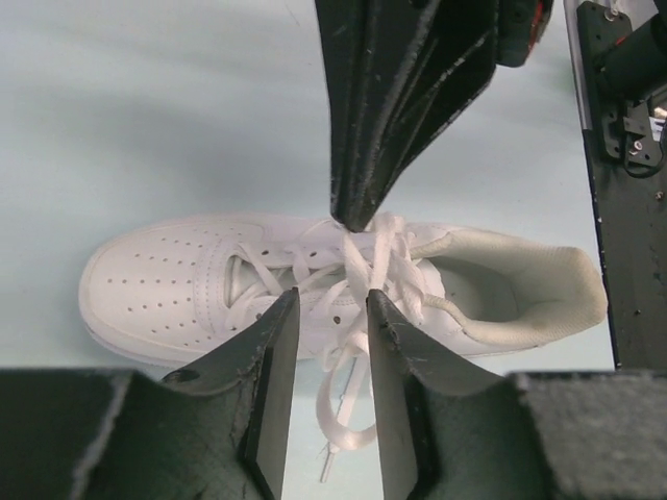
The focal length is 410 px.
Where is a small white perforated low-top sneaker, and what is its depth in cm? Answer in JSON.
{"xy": [174, 286], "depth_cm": 20.6}
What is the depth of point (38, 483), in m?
0.029
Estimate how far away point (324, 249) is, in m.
0.216
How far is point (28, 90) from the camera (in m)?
0.270
